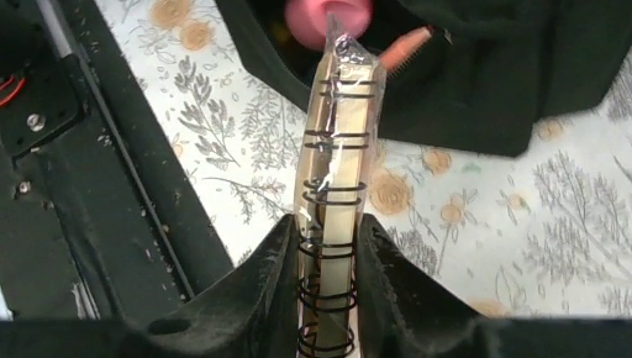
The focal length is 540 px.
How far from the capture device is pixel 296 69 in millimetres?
310

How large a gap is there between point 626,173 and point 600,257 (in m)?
0.058

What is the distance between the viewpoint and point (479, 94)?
0.857ft

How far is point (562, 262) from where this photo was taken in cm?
32.2

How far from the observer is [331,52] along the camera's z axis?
12.6 cm

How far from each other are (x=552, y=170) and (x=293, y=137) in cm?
17.9

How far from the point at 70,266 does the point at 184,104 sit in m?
0.147

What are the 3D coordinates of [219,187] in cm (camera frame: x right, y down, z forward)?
(-7.1, 0.5, 39.4)

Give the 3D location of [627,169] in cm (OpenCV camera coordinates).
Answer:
(19.8, -0.6, 33.1)

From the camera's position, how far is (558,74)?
27.0 centimetres

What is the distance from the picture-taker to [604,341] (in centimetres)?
3.2

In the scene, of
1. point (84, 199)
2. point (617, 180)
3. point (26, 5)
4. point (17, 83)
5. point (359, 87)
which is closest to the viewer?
point (359, 87)

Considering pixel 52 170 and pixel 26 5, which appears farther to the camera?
pixel 26 5

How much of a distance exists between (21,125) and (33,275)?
0.427ft

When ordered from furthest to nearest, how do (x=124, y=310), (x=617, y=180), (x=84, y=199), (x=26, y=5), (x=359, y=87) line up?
(x=26, y=5), (x=84, y=199), (x=124, y=310), (x=617, y=180), (x=359, y=87)

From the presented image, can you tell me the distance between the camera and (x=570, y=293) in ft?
1.036

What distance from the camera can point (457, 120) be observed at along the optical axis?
0.298m

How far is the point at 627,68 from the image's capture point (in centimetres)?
35.2

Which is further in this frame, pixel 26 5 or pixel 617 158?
pixel 26 5

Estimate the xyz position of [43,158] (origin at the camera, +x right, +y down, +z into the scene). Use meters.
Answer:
(-0.220, -0.017, 0.436)

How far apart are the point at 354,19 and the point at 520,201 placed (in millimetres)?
157

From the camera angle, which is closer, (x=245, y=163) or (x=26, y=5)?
(x=245, y=163)

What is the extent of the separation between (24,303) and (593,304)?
38.4cm
